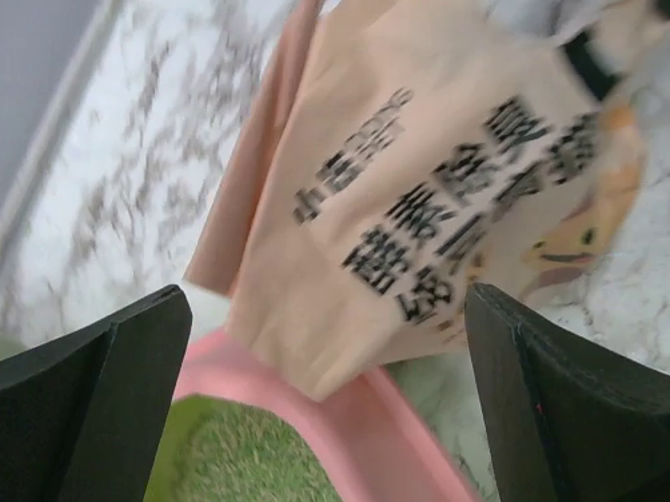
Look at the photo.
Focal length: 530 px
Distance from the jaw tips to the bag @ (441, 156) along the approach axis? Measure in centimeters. about 7.5 centimeters
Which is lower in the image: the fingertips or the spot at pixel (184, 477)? the spot at pixel (184, 477)
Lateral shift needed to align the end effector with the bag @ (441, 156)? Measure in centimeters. right: 4.3 centimeters
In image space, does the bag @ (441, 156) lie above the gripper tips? yes
